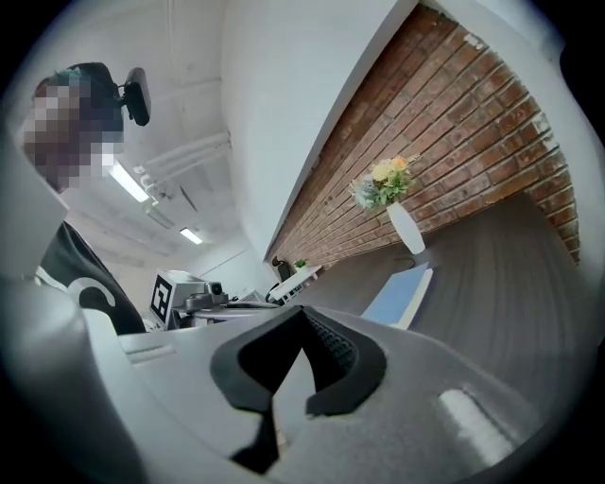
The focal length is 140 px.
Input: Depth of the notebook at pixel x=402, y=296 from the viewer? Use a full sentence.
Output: The z-distance from the camera to the notebook at pixel x=402, y=296 is 31.6 cm.
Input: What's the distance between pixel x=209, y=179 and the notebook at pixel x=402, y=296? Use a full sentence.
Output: Pixel x=209, y=179 and the notebook at pixel x=402, y=296 are 315.4 cm apart.
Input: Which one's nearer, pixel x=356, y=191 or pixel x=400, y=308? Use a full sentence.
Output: Of pixel x=356, y=191 and pixel x=400, y=308, the camera is closer to pixel x=400, y=308.
